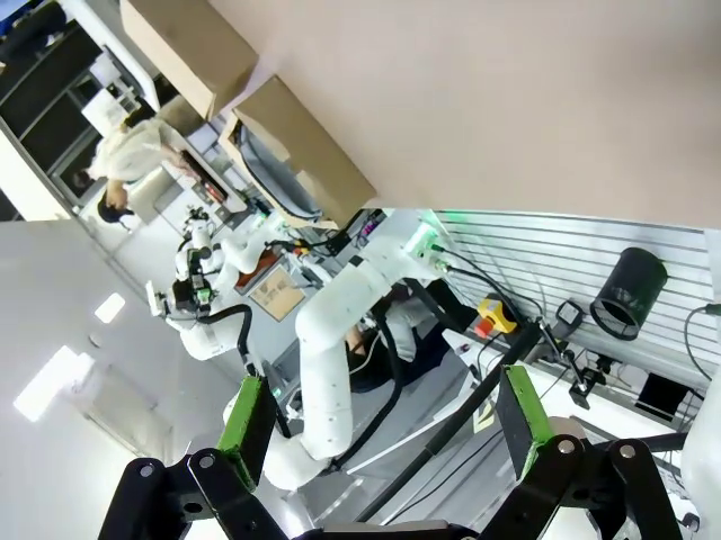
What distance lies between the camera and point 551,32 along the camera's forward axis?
20.1cm

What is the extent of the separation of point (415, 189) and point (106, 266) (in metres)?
5.93

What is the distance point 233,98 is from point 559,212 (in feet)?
1.89

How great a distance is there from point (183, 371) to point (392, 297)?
9.685ft

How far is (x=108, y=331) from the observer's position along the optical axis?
11.990 feet

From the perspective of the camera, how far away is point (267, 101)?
0.55 m

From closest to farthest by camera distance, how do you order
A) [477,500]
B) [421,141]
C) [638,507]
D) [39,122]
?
[638,507]
[421,141]
[477,500]
[39,122]

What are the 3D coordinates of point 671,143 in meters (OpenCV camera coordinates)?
(0.192, -0.083, 0.191)

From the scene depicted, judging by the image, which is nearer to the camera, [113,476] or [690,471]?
[690,471]

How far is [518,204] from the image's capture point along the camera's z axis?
38.0cm

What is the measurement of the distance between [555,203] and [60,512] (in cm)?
238.4

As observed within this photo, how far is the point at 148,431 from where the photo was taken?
2794 millimetres

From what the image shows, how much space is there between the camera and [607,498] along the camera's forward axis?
79 mm

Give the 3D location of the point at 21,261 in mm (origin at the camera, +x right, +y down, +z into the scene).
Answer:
(-3274, -165, 3006)

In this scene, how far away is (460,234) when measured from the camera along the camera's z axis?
868mm

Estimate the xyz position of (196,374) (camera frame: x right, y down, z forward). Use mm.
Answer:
(-2074, 1208, 4827)

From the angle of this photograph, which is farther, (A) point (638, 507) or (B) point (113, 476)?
(B) point (113, 476)

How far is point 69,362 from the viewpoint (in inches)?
101.96

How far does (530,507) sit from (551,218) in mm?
580

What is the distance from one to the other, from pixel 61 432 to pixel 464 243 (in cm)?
253.8

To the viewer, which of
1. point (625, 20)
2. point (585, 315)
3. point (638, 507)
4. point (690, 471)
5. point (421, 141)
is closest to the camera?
point (638, 507)

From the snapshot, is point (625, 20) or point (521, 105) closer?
point (625, 20)

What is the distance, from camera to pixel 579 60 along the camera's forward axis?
202 mm
